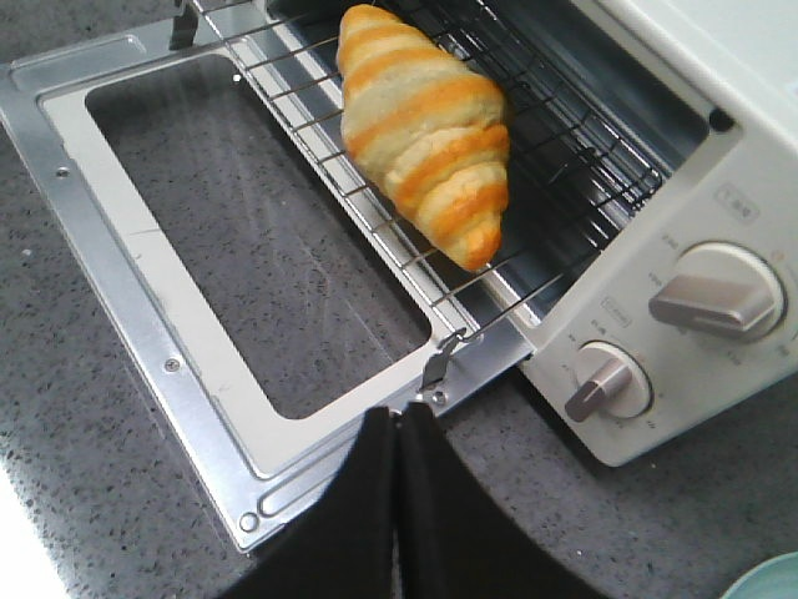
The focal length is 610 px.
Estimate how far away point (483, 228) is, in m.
0.267
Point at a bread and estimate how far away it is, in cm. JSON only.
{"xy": [422, 127], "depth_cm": 26.4}
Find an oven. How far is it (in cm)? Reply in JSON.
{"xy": [636, 290], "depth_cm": 23.3}
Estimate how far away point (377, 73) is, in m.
0.284
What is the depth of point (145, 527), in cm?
26.2
